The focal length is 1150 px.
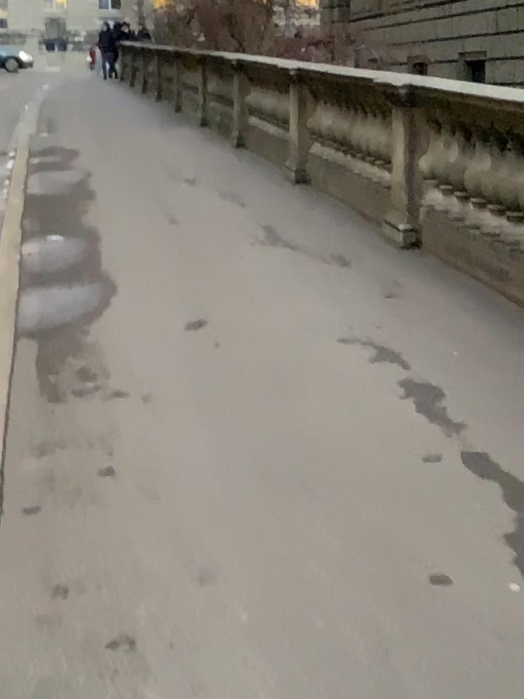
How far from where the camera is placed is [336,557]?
3.34m

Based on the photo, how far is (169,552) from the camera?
3396 millimetres

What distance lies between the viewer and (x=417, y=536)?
344cm

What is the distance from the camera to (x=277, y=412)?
14.7 ft

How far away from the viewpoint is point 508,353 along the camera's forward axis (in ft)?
16.5

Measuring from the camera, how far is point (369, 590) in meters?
3.15

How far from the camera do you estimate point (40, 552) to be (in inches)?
135

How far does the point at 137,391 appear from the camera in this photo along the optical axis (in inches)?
188

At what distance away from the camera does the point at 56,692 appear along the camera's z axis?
273 centimetres
